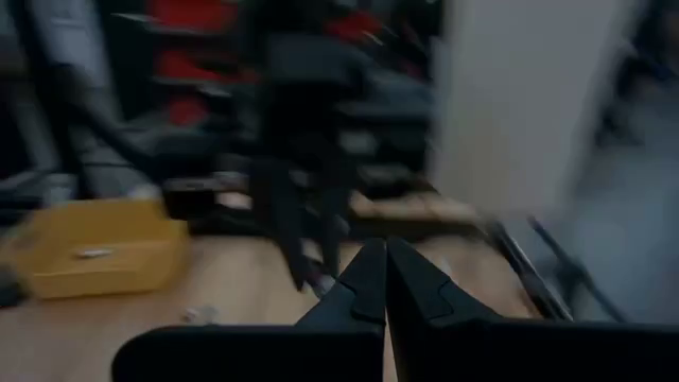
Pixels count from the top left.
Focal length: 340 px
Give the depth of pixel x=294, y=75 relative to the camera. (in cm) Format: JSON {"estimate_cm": 19.5}
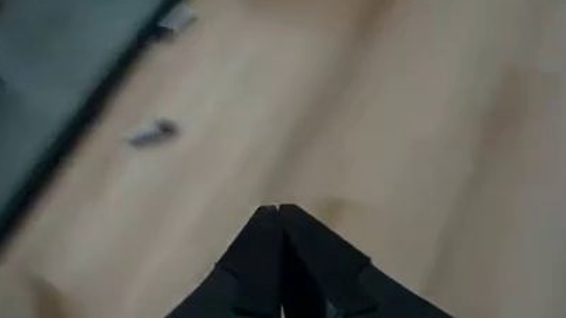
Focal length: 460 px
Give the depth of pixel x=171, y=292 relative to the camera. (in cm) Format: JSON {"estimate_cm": 34.5}
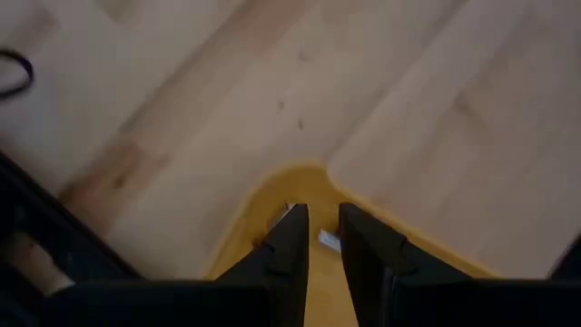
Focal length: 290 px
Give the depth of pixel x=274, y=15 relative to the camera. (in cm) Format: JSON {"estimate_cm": 24.0}
